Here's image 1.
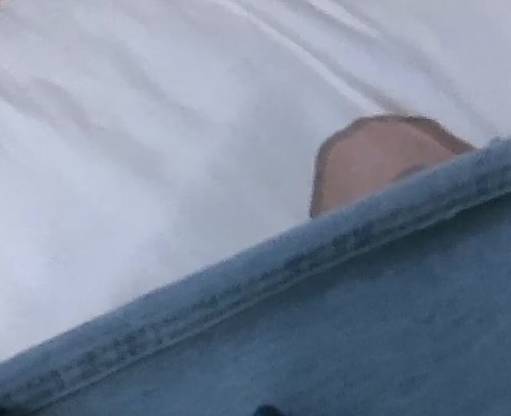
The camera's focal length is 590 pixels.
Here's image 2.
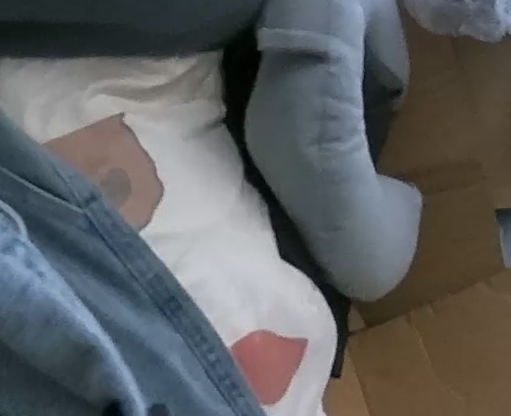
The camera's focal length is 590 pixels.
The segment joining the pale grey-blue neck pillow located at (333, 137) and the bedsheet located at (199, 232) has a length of 0.120 m.
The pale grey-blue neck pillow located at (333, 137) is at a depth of 0.410 m.
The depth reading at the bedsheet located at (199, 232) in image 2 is 0.371 m.
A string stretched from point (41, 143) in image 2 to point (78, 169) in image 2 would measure 0.027 m.
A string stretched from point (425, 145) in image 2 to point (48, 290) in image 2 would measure 0.531 m.
